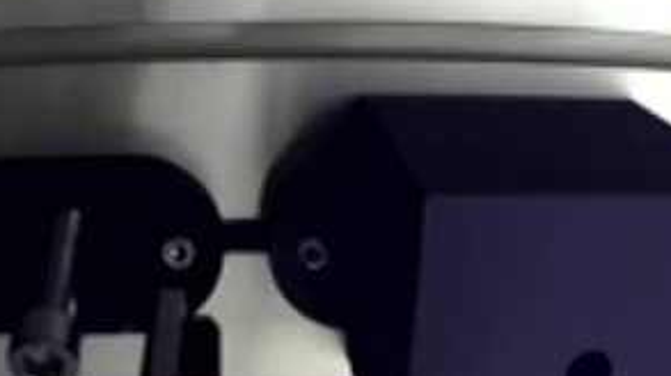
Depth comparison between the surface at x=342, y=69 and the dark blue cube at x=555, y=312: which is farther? The surface at x=342, y=69.
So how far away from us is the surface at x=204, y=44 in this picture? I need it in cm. About 21.3 centimeters.
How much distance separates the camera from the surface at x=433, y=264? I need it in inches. About 6.1 inches.
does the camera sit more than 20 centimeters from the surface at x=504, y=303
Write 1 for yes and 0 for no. 0
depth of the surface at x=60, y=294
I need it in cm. About 17.6 centimeters.
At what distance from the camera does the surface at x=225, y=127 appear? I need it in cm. About 21.5 centimeters.
